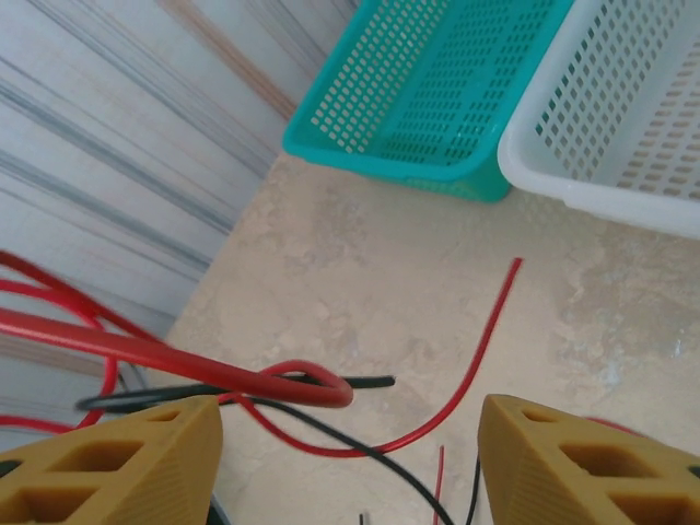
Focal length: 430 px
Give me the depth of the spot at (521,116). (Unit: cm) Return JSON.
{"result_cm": 29.7}

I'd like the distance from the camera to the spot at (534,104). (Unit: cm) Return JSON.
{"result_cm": 29.9}

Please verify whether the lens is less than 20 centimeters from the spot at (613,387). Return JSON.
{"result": false}

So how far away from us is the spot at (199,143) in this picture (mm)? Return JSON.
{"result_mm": 668}

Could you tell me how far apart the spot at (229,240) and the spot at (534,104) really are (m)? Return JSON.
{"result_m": 0.490}

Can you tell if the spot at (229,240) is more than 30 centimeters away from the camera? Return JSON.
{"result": true}

